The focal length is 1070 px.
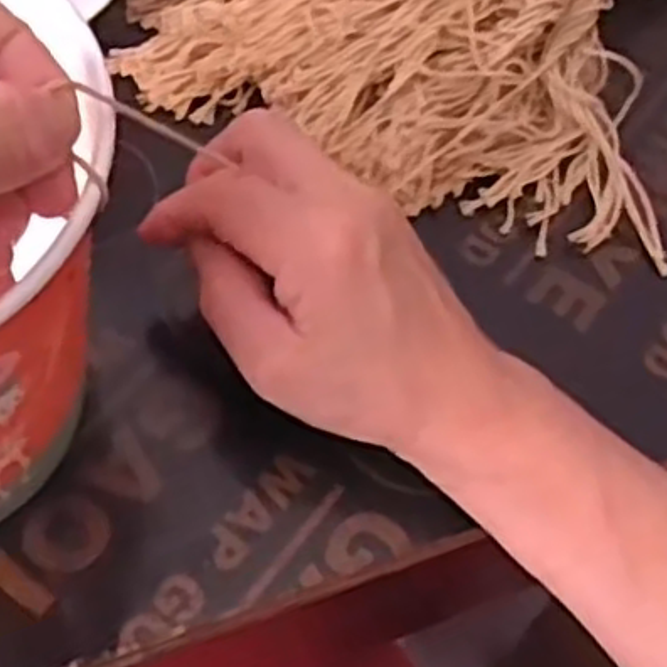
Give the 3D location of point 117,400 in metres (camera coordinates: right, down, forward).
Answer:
(-0.078, 0.024, 0.378)

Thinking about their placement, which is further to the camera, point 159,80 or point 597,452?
point 159,80

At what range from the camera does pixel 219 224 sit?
1.135 feet

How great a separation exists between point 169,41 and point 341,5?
7.8cm

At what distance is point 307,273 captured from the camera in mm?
328

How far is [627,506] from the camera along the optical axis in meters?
0.333

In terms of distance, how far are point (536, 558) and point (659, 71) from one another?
27.0 centimetres

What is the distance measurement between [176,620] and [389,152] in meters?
0.205

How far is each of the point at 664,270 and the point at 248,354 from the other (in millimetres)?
187

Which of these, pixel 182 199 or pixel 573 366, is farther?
pixel 573 366

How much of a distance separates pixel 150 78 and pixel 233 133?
0.387ft

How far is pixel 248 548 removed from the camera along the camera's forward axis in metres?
0.351

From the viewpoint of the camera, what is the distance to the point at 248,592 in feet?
1.124

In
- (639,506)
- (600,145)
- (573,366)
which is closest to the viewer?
(639,506)

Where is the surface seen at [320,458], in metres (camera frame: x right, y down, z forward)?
(-0.005, 0.044, 0.372)

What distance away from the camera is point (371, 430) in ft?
1.139

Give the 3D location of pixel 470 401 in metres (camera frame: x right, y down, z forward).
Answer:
(0.043, 0.022, 0.342)

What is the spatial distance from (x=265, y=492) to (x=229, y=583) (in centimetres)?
3.4

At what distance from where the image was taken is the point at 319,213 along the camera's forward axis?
32.9cm

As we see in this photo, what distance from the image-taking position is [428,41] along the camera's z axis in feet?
1.429

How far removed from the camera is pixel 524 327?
41.8 cm

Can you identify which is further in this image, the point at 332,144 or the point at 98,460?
the point at 332,144

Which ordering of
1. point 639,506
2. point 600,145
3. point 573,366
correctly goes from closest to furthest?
point 639,506 < point 573,366 < point 600,145
